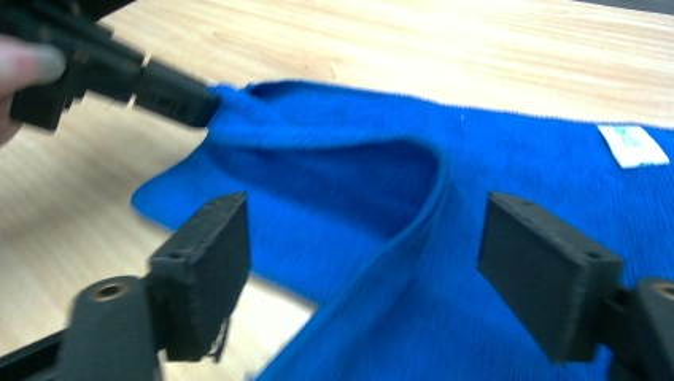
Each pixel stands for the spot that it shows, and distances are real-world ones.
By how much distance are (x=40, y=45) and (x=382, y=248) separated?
0.175m

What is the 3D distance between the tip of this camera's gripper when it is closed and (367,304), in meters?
0.052

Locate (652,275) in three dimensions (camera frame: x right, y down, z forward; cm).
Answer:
(13.9, 3.8, 15.1)

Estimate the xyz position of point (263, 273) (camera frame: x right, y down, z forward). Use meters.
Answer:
(-0.037, 0.042, 0.173)

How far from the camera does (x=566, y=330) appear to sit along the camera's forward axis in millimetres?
68

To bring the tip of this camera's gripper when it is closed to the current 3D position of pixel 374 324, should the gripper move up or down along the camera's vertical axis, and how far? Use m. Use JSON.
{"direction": "down", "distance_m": 0.049}

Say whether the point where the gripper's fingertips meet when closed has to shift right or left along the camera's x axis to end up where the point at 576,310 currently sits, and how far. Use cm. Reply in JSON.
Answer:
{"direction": "right", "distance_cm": 3.7}

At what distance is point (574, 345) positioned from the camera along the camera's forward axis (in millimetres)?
68

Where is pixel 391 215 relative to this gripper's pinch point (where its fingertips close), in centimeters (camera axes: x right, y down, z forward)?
(2.0, 0.6, 6.8)

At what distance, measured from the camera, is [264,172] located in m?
0.206

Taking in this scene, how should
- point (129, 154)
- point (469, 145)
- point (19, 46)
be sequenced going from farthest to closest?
point (129, 154), point (469, 145), point (19, 46)

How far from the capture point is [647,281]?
62 mm

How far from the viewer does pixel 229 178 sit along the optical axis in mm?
213

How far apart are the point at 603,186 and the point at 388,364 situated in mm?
146

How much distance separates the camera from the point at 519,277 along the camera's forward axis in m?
0.082

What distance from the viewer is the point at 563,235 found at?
72 mm

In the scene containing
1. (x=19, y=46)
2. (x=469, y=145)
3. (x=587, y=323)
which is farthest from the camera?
(x=469, y=145)

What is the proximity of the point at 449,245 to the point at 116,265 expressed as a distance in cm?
17.9

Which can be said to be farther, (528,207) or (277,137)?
(277,137)

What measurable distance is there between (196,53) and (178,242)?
0.304m

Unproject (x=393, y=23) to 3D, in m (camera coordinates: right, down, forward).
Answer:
(0.052, -0.152, 0.313)

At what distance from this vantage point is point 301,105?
0.251 meters

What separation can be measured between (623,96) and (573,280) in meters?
0.227

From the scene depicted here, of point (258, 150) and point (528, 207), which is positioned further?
point (258, 150)

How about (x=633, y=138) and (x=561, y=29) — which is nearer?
(x=633, y=138)

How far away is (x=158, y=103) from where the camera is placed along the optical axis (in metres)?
0.183

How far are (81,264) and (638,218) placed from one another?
0.292 m
